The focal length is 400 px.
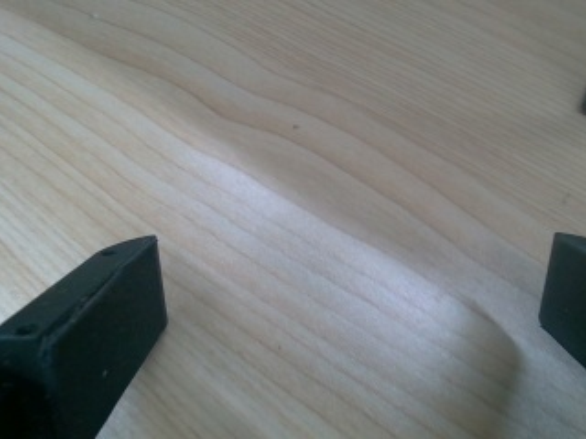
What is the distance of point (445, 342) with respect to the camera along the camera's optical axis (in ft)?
0.338

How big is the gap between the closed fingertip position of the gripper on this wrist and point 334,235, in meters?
0.006

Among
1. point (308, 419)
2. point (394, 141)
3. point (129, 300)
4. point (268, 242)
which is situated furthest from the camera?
point (394, 141)

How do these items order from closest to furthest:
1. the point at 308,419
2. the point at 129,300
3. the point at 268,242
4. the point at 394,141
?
1. the point at 129,300
2. the point at 308,419
3. the point at 268,242
4. the point at 394,141

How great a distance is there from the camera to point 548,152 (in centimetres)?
13.8

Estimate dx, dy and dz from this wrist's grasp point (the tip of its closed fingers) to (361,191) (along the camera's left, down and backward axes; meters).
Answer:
(-0.007, -0.015, -0.013)

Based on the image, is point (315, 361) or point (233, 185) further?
point (233, 185)

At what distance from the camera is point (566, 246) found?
0.249 feet

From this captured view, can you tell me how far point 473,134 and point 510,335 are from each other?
0.237 feet

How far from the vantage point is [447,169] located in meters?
0.132

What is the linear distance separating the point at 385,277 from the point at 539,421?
0.169ft

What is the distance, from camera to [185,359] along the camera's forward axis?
9.8 centimetres

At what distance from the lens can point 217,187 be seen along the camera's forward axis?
0.122m

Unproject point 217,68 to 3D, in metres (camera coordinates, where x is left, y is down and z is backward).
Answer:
(0.028, -0.056, -0.149)

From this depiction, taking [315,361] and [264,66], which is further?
[264,66]

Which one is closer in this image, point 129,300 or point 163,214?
point 129,300

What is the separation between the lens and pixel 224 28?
0.531 ft

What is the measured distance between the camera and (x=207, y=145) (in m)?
0.130

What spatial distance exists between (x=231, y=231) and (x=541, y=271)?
93 mm

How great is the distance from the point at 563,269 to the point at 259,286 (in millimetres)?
71

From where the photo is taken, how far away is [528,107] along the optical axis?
0.150 metres

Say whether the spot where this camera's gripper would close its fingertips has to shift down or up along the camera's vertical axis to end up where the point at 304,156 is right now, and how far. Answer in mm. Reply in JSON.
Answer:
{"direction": "up", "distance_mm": 27}

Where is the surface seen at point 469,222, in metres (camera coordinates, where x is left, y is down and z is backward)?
(-0.055, 0.001, -0.122)

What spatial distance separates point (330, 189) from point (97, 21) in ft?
0.382

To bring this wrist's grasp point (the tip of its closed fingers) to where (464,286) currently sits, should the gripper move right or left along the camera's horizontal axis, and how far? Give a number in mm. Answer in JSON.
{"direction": "right", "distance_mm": 34}

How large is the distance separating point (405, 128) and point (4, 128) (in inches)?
5.14

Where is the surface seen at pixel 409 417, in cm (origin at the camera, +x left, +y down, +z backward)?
(-2.8, 4.8, -9.4)
